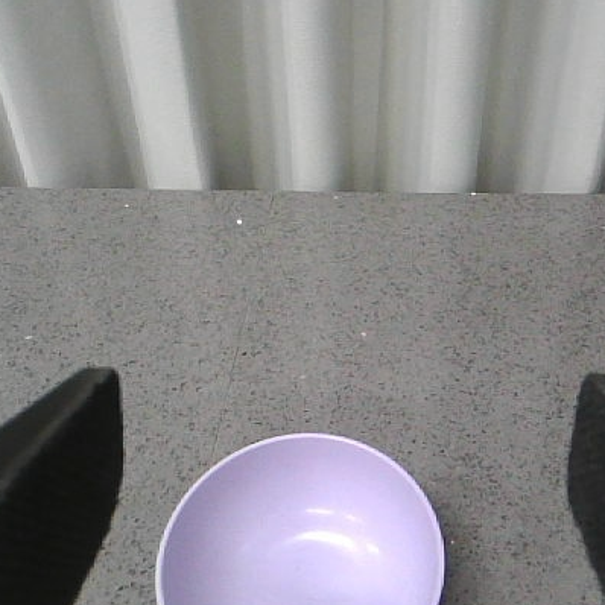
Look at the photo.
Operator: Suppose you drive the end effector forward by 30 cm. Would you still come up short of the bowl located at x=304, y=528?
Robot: No.
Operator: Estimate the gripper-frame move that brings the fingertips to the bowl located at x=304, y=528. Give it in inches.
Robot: The hand-frame displacement from the fingertips to the bowl located at x=304, y=528 is 1 in to the left, 9 in down and 9 in forward.
